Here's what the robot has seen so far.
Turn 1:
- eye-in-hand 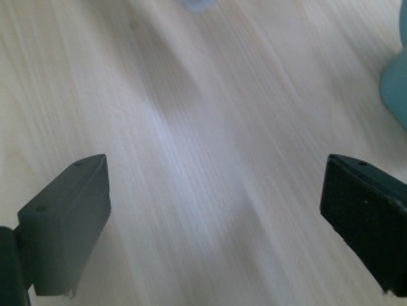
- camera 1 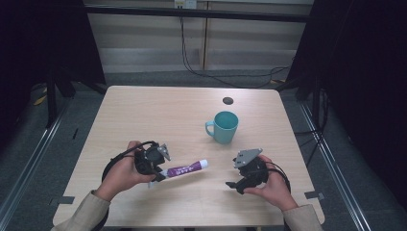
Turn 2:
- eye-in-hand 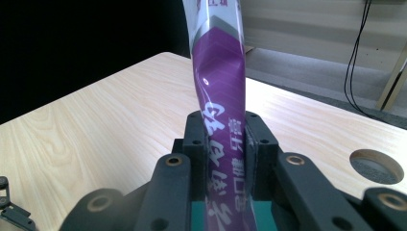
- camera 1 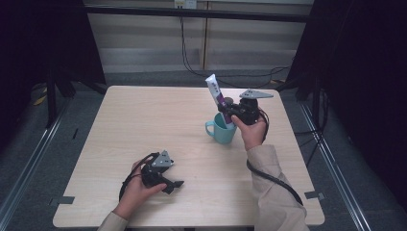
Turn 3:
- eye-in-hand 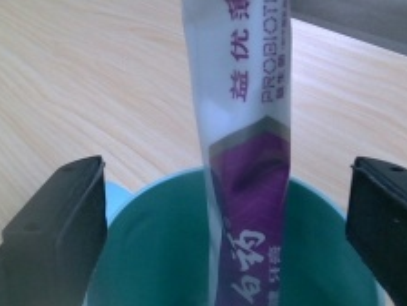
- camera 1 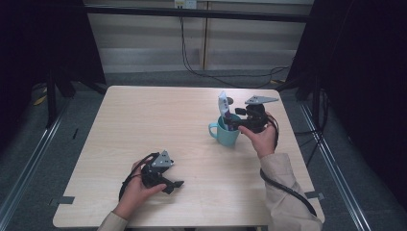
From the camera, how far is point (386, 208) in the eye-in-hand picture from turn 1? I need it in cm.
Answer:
About 7.2 centimeters.
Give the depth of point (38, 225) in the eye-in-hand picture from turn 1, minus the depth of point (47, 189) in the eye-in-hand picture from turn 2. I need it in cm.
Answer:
-22.5 centimeters.
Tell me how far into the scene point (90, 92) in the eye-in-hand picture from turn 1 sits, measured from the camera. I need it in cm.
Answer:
About 14.7 centimeters.
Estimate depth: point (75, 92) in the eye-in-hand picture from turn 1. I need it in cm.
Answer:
About 14.5 centimeters.
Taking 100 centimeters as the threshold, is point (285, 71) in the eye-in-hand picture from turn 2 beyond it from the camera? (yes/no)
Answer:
Yes.
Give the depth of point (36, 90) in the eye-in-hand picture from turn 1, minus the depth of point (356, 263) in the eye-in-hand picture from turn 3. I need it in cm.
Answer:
3.7 centimeters.
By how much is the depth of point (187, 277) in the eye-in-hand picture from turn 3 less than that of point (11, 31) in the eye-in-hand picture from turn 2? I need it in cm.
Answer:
37.2 centimeters.
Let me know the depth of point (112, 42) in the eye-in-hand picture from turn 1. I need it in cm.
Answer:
About 16.0 centimeters.
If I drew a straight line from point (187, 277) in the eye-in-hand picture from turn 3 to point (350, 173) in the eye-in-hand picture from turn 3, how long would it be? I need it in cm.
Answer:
About 13.9 centimeters.
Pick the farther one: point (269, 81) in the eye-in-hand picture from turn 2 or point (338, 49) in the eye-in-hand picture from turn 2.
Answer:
Point (269, 81) in the eye-in-hand picture from turn 2.
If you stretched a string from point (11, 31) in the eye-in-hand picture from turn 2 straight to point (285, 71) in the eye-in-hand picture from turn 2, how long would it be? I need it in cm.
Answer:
About 167.2 centimeters.
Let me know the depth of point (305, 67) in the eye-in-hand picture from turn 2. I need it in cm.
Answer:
About 167.7 centimeters.
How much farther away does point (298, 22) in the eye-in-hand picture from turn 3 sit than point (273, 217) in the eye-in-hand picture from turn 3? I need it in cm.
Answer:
About 29.0 centimeters.
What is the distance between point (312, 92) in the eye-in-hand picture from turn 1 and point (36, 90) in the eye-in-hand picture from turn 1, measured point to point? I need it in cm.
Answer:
About 16.0 centimeters.
